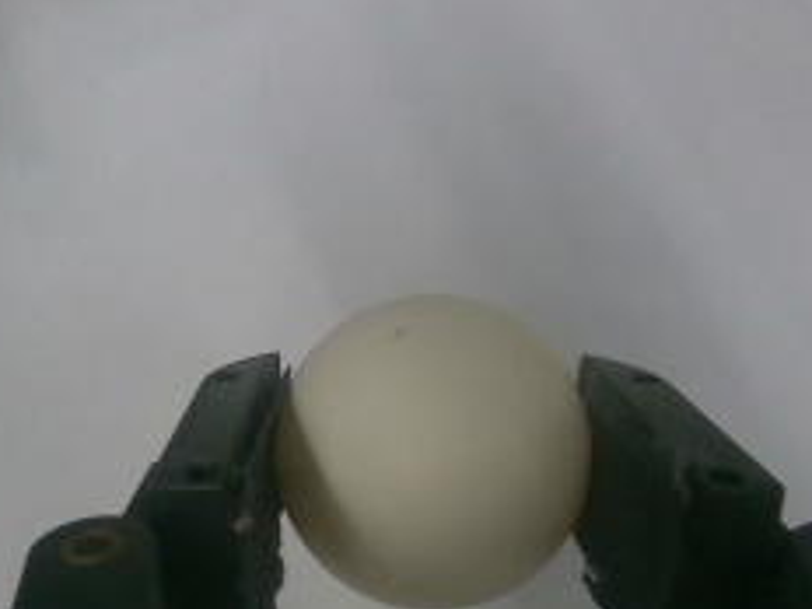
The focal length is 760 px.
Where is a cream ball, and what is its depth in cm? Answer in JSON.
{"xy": [428, 449], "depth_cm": 7.3}
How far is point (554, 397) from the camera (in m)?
0.08
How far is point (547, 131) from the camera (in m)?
0.24
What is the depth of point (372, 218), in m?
0.23
